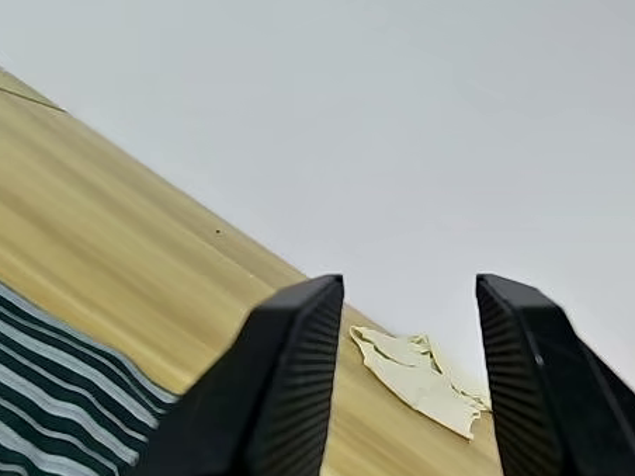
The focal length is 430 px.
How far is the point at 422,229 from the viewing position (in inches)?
24.48

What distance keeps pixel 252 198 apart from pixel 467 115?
34.2 centimetres

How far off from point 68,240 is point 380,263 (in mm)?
390

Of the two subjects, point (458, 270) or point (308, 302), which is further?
point (458, 270)

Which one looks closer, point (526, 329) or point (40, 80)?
point (526, 329)

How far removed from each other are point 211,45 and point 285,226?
285 millimetres

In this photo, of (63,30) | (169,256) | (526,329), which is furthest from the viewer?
(63,30)

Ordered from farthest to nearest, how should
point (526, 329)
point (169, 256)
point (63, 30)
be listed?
1. point (63, 30)
2. point (169, 256)
3. point (526, 329)

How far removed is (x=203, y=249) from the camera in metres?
0.588

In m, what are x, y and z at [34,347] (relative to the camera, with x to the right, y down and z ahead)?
(-0.173, 0.068, 0.285)

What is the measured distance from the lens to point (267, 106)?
0.655 meters

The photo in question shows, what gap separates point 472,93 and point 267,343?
0.615 meters

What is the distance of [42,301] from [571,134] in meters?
0.630

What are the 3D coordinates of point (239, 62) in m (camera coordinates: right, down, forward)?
(-0.112, -0.257, 0.656)

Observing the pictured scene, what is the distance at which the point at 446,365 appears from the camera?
2.037 ft

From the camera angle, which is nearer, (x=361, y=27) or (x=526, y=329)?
(x=526, y=329)

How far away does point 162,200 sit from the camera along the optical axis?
25.70 inches

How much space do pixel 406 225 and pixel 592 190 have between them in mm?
267

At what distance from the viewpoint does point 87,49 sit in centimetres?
69.8

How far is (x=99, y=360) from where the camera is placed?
0.990ft

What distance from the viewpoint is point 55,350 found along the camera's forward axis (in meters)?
0.291

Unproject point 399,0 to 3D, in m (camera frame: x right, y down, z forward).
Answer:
(0.117, -0.336, 0.606)

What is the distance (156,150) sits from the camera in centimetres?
69.7
